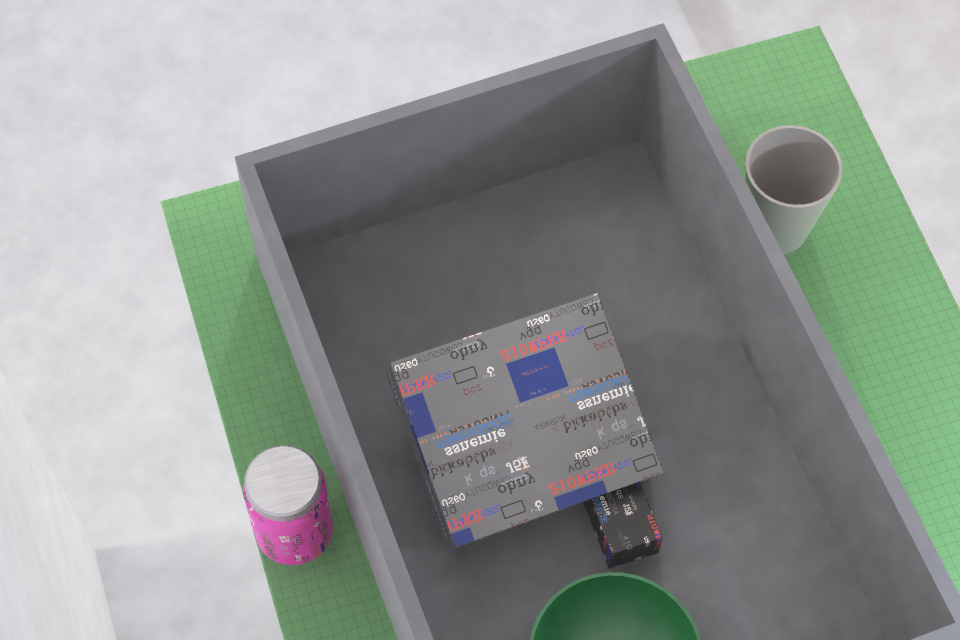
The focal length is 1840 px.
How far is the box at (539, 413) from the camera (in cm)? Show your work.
Actual span ≈ 19.5 cm
Endpoints: (416, 457), (630, 382)
Span in pixels = √((630 − 416)² + (457 − 382)²) = 227 px
Distance from the camera = focal length × actual span ÷ span in pixels = 1840 × 19.5 ÷ 227 = 158.1 cm
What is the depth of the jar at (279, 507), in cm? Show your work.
Actual span ≈ 6.6 cm
Endpoints: (249, 516), (327, 494)
Span in pixels = √((327 − 249)² + (516 − 494)²) = 81 px
Distance from the camera = focal length × actual span ÷ span in pixels = 1840 × 6.6 ÷ 81 = 149.9 cm
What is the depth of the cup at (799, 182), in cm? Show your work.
Actual span ≈ 9.2 cm
Endpoints: (772, 129), (818, 217)
Span in pixels = √((818 − 772)² + (217 − 129)²) = 99 px
Distance from the camera = focal length × actual span ÷ span in pixels = 1840 × 9.2 ÷ 99 = 171.0 cm
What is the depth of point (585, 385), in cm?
157.0
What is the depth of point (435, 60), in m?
2.815
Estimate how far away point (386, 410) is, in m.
1.648
